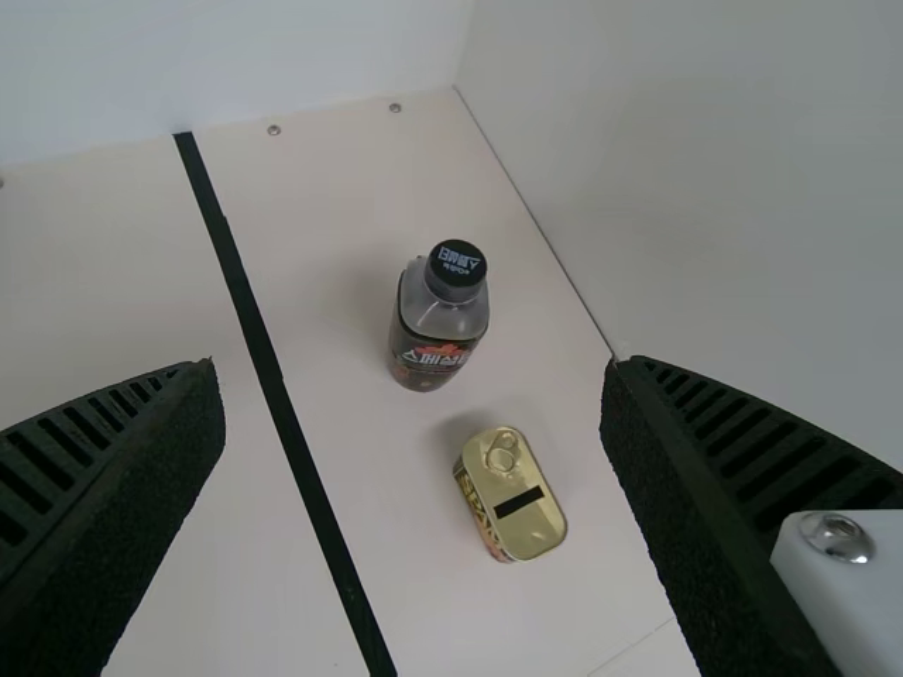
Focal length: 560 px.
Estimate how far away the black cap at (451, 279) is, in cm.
37.6
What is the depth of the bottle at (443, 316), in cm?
39.7
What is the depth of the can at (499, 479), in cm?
40.9
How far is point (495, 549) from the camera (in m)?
0.428
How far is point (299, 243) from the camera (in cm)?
53.4
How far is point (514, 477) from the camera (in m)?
0.430
